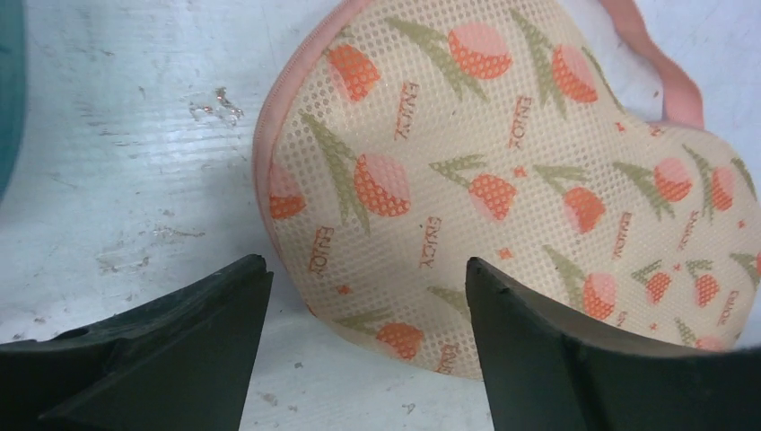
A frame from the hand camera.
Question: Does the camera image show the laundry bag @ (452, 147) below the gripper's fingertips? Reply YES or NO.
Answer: NO.

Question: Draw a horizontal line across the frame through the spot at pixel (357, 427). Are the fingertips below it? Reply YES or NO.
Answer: NO.

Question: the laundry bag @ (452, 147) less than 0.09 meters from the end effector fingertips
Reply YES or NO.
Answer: YES.

